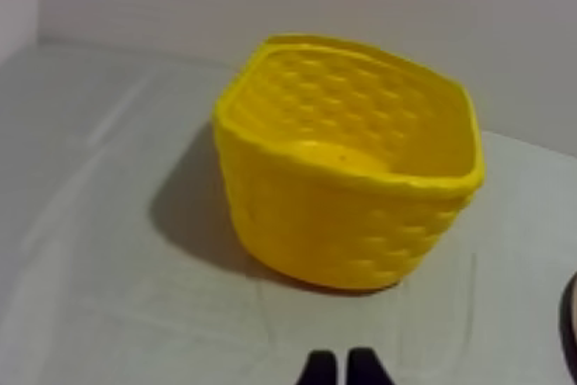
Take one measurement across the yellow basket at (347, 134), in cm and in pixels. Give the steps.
Actual size ≈ 17.2 cm
Opposite edges: (213, 116), (458, 210)
Apparent size = √((458 − 213)² + (210 − 116)²) = 262 px
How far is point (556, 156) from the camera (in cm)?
71.0
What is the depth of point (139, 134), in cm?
51.3
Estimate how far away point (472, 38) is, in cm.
63.4
